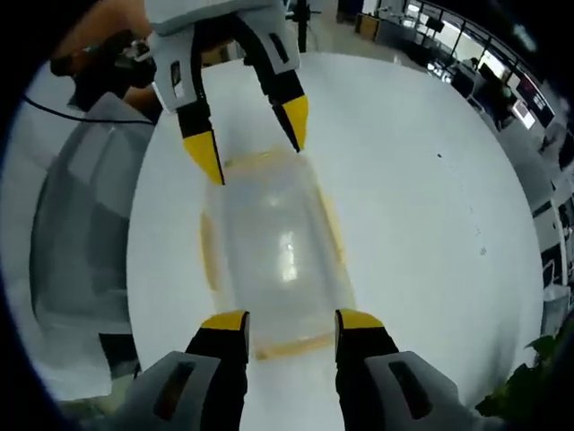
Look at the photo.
[request] How far apart, point to point, are the spot at pixel (432,199) and the spot at pixel (240,276)?
1. 58.4 centimetres
2. 31.4 centimetres
[reply] 2.
[request] Say whether the spot at pixel (380,135) is located less than 20 centimetres from the camera that shot this.
1. Yes
2. No
[reply] 2.
[request] For this image, is the camera closer to the spot at pixel (220,81) or not, when compared with the spot at pixel (239,297)?
1. Yes
2. No
[reply] 2.
[request] Please tell me the depth of the spot at pixel (240,276) as seen from the camera.
1. 93.7 centimetres
2. 197.4 centimetres
3. 21.1 centimetres
4. 44.5 centimetres
[reply] 3.
[request] what's the real distance the spot at pixel (220,81) to the spot at pixel (436,275)
1. 61.5 centimetres
2. 29.5 centimetres
3. 42.6 centimetres
4. 88.9 centimetres
[reply] 1.
[request] Looking at this photo, is the spot at pixel (213,157) farther from the camera than the spot at pixel (436,275)?
1. No
2. Yes
[reply] 1.
